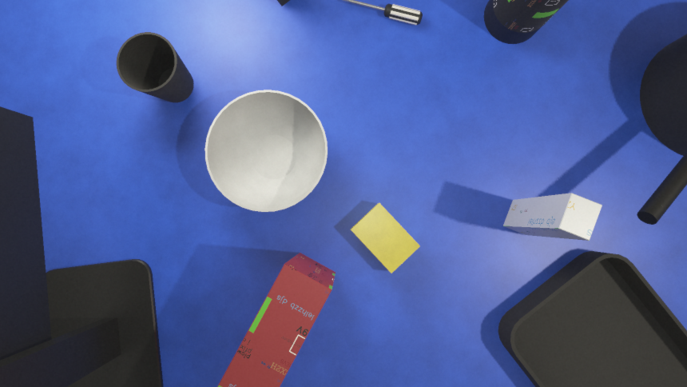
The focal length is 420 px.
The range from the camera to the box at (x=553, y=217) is 488 mm.
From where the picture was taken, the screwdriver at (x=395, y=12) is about 636 mm away.
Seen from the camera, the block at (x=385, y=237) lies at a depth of 601 mm.
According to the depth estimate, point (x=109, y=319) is 610 mm from the camera.
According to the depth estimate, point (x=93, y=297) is 622 mm from the camera.
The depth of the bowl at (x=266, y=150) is 640 mm.
